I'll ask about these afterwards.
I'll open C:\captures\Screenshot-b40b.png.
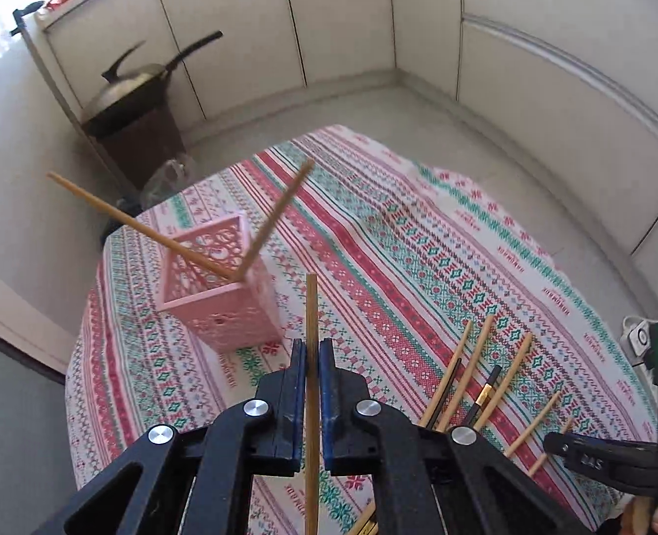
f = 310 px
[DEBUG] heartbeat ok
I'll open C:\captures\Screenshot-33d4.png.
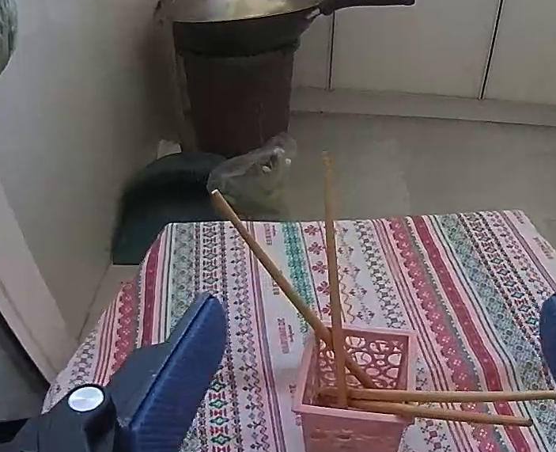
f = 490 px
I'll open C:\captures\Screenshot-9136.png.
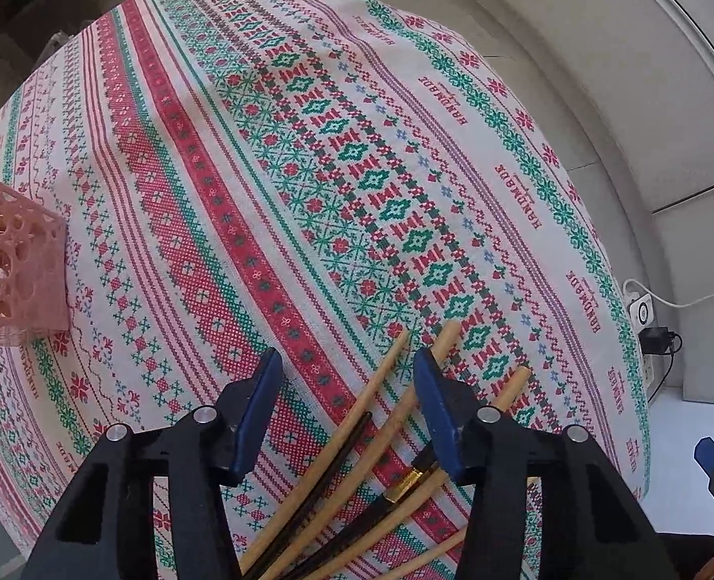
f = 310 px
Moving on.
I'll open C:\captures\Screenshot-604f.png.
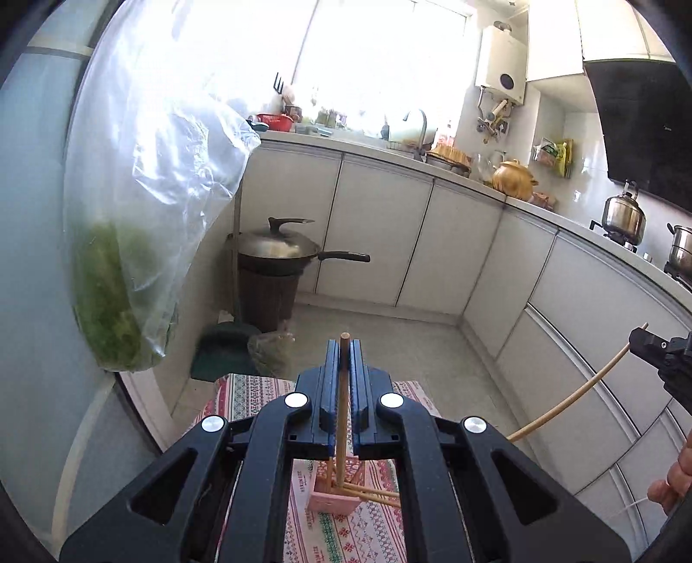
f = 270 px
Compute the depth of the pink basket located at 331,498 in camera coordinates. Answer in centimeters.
25.9 centimetres
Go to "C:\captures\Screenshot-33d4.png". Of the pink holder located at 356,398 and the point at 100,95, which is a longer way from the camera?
The point at 100,95
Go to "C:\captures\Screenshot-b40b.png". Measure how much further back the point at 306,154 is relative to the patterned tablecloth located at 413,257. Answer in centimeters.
12.1 centimetres
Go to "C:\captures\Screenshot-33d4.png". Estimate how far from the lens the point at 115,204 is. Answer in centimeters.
92.3 centimetres
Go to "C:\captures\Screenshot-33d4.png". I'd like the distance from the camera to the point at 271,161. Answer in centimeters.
81.3 centimetres
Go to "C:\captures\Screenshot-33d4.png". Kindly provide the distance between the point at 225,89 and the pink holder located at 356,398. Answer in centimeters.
73.7 centimetres
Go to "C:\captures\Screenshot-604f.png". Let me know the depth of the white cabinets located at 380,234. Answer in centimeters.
115.1 centimetres
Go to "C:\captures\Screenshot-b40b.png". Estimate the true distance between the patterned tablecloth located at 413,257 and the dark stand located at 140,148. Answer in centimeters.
80.8 centimetres
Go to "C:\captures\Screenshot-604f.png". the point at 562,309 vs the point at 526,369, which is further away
The point at 526,369
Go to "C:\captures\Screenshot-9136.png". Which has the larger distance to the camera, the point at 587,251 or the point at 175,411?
The point at 587,251
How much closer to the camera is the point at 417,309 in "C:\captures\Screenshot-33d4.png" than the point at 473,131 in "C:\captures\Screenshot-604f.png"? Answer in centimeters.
95.3 centimetres
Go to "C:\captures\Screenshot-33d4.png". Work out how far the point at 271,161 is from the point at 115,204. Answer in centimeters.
33.8 centimetres
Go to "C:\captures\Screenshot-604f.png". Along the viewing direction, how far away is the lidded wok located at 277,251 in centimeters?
84.6 centimetres
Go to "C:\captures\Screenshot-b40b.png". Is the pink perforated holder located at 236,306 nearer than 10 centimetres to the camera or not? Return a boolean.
False
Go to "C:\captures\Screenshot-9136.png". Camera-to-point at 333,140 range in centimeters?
14.2 centimetres
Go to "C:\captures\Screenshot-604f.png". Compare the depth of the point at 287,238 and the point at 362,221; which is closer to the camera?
The point at 287,238
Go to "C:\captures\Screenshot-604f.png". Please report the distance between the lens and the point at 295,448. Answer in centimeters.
6.5 centimetres
